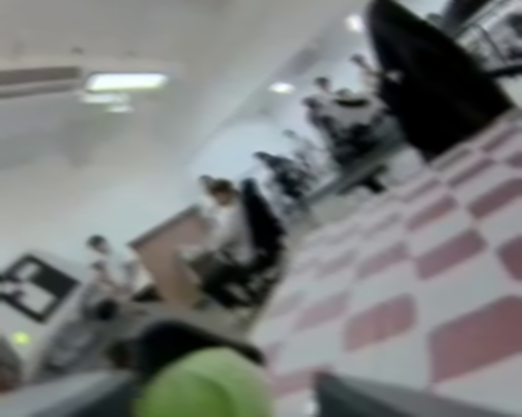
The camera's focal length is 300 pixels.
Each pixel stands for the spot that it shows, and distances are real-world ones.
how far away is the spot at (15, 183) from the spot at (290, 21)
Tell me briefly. Best guess: 4.41m.
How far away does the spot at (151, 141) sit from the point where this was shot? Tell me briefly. 5.42m, roughly.
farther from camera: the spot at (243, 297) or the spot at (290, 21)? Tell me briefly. The spot at (290, 21) is more distant.
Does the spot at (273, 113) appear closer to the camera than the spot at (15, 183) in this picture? no
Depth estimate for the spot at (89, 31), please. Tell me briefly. 2.82m.
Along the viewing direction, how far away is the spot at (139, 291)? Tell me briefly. Depth: 3.25m.
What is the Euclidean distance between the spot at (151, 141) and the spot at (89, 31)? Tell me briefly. They're about 2.71m apart.
